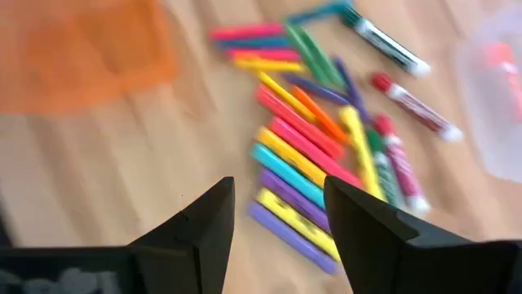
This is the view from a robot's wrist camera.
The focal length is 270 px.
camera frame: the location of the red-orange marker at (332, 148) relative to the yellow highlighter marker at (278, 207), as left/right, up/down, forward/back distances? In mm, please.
Right: 62 mm, up: 65 mm, forward: 8 mm.
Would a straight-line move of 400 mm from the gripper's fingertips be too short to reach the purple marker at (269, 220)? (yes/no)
No.
